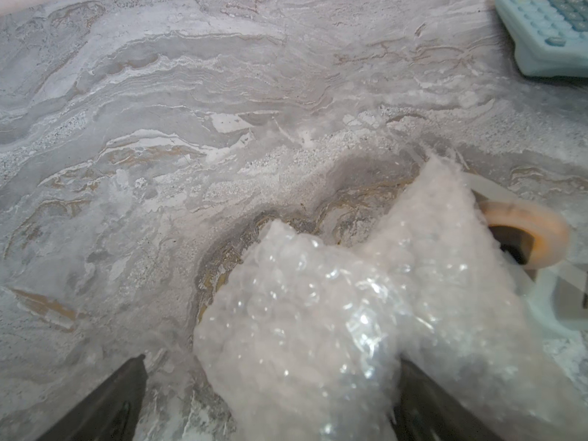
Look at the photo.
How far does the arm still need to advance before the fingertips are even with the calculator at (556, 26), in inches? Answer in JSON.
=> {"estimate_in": 8.8}
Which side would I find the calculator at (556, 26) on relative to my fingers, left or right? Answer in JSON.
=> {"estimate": "right"}
